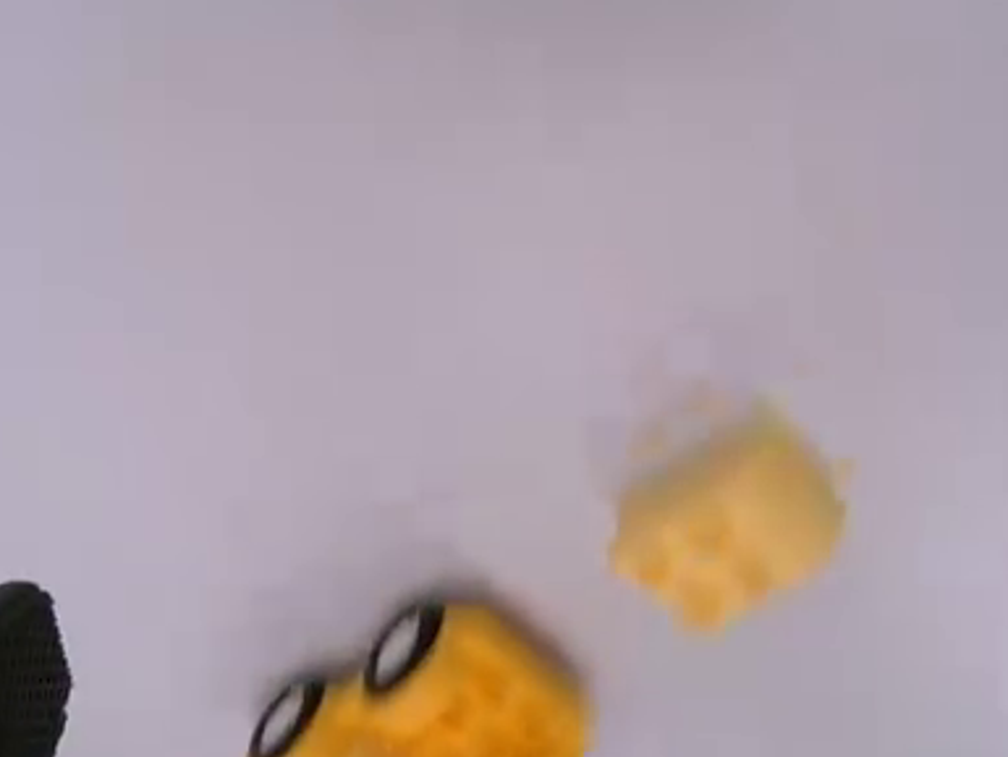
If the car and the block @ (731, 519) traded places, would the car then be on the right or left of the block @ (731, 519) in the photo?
Right.
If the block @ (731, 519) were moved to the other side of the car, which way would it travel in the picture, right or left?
Left.
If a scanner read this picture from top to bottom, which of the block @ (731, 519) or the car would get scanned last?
The car.
